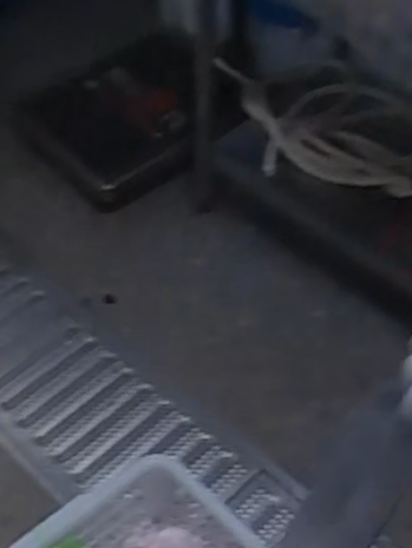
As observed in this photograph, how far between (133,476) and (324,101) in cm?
111.0

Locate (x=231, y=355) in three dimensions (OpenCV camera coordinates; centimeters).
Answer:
(5.2, 16.6, 159.4)

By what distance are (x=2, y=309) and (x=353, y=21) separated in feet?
2.934

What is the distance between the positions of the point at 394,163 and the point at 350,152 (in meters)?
0.090

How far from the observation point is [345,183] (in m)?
1.622

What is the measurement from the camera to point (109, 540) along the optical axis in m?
0.969

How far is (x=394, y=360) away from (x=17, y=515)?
80.2 centimetres

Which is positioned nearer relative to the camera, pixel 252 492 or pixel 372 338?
pixel 252 492

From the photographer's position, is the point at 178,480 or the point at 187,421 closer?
the point at 178,480

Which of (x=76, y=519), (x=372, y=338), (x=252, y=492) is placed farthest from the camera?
(x=372, y=338)

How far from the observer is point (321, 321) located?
1638mm

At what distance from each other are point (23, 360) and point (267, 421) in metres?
0.506

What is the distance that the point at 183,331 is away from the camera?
1.646m

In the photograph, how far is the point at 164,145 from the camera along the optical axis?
186.9cm

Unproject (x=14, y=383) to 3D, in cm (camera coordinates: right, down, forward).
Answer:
(-37.9, 21.8, 154.2)

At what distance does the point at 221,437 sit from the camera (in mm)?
1473

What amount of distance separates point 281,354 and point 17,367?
0.533 meters

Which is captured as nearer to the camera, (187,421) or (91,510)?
(91,510)

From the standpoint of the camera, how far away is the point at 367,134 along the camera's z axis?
169.3 centimetres

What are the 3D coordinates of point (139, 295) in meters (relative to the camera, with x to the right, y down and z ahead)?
(-0.142, 0.048, 1.695)

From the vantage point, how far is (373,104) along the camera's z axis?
1.721m

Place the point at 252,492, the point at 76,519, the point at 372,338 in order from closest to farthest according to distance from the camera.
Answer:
1. the point at 76,519
2. the point at 252,492
3. the point at 372,338

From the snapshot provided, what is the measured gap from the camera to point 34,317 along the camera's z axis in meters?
1.644
